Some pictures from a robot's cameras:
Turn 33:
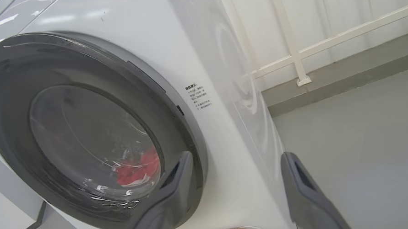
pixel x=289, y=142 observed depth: 34.6in.
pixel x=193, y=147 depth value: 14.6in.
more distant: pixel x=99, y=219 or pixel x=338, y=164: Pixel x=338, y=164.
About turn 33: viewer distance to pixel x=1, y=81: 16.2in.
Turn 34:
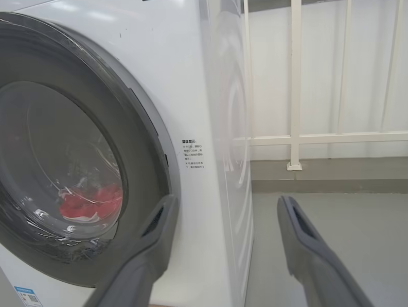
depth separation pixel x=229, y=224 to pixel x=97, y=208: 3.8in.
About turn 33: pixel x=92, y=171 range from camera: 23.5in.
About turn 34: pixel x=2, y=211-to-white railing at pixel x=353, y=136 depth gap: 20.9in.
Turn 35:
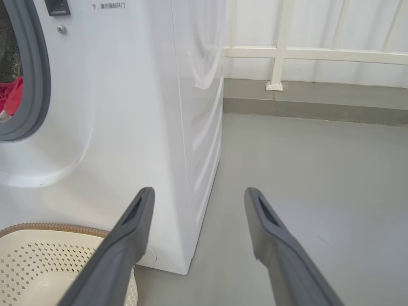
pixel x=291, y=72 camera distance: 38.9in.
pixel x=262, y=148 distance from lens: 29.1in.
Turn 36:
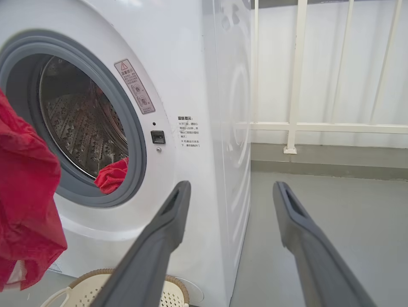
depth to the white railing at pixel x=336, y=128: 36.7in.
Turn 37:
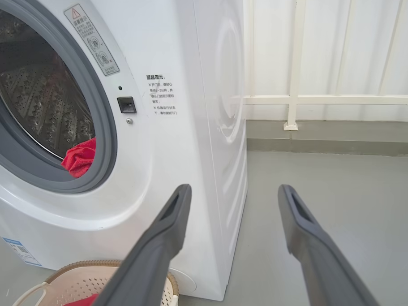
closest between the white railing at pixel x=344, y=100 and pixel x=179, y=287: Pixel x=179, y=287.
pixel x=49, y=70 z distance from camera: 24.4in.
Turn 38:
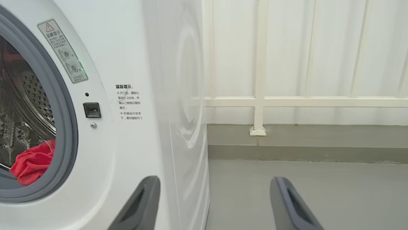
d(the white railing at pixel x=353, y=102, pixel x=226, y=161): 21.6in.
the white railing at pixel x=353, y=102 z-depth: 42.6in.
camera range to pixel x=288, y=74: 44.8in.
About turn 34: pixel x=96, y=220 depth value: 20.6in.
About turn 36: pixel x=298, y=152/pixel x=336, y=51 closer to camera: Pixel x=336, y=51.
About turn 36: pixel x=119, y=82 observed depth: 12.5in.
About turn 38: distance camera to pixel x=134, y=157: 14.6in.
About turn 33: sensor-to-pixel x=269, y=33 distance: 41.6in.
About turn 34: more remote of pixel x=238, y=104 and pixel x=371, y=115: Pixel x=371, y=115.
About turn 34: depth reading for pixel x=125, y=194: 15.8in.
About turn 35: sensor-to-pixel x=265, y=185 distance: 24.2in.
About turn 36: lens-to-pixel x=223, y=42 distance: 11.9in.
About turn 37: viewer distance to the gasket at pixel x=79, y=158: 15.7in.
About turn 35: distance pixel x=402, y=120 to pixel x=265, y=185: 24.1in.
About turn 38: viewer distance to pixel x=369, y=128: 45.8in.
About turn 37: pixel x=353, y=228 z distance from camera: 22.4in.
